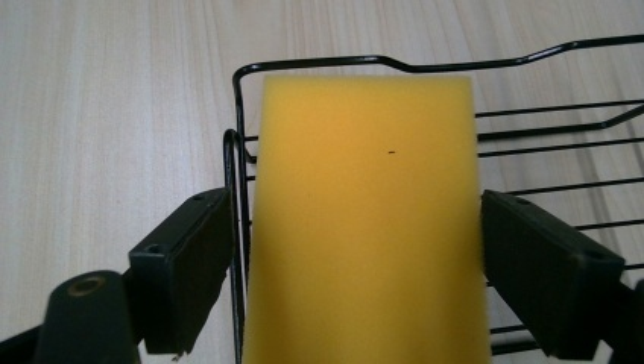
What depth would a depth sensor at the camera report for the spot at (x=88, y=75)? 18.2 centimetres
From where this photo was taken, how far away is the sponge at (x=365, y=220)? 8.4 centimetres
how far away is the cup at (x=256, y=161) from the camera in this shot No cup in view
